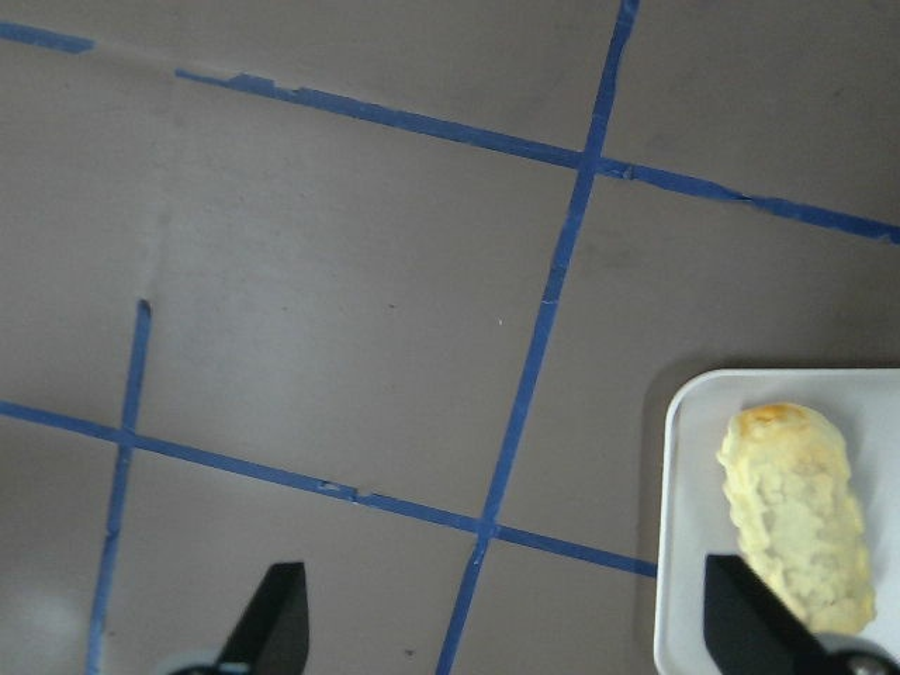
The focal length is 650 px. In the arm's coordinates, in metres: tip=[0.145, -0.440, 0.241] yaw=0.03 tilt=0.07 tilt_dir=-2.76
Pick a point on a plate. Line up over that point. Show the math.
Plate: at (861, 400)
Spot straight below the gripper: (497, 377)
Error right in the image ≈ 0.216 m
Error up in the image ≈ -0.015 m
Image right, in the arm's axes = (cos(yaw), sin(yaw)) = (cos(0.03), sin(0.03)) = (1.000, 0.030)
Image up, in the arm's axes = (-sin(yaw), cos(yaw)) = (-0.030, 1.000)
Move = error right × image right + error up × image up = 0.216 × (1.000, 0.030) + (-0.015) × (-0.030, 1.000) = (0.216, -0.009) m
Target = tip + move = (0.145, -0.440) + (0.216, -0.009) = (0.361, -0.449) m
Distance to move = √(0.216² + (-0.009)²) = 0.216 m
Lined up already (within 0.02 m)? 0.216 ≥ 0.02, so no
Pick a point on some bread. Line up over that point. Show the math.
Bread: at (782, 456)
Spot straight below the gripper: (497, 377)
Error right in the image ≈ 0.156 m
Error up in the image ≈ -0.038 m
Image right, in the arm's axes = (cos(yaw), sin(yaw)) = (cos(0.03), sin(0.03)) = (1.000, 0.030)
Image up, in the arm's axes = (-sin(yaw), cos(yaw)) = (-0.030, 1.000)
Move = error right × image right + error up × image up = 0.156 × (1.000, 0.030) + (-0.038) × (-0.030, 1.000) = (0.157, -0.033) m
Target = tip + move = (0.145, -0.440) + (0.157, -0.033) = (0.302, -0.473) m
Distance to move = √(0.157² + (-0.033)²) = 0.160 m
Lined up already (within 0.02 m)? 0.160 ≥ 0.02, so no
